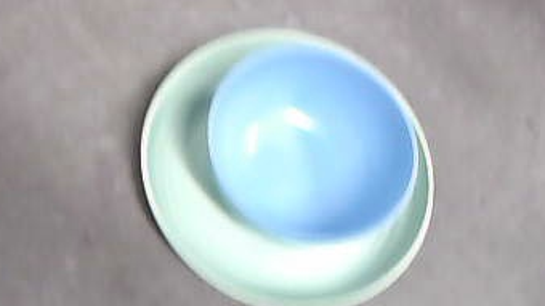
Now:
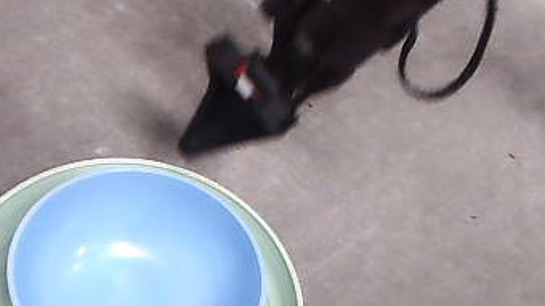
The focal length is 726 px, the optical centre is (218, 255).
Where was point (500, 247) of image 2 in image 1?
[505, 232]
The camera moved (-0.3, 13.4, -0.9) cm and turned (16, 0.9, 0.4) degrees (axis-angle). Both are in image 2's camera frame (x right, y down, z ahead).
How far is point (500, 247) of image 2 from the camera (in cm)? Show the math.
Same point in image 1: (505, 232)
Lens distortion: small
Without the rotation = (505, 232) rotated by (-16, -0.9, -0.4) degrees = (501, 436)
Parallax in y = 436 - 247 = 189 px
Pixels from centre = 436 - 255 = 181 px
Depth = (focal length * move down - pixels from centre * move ahead) / parallax = (726 * 13.4 - 181 * (-0.9)) / 189 = (9728.4 - (-162.9)) / 189 = 9891.3 / 189 = 52.3 cm
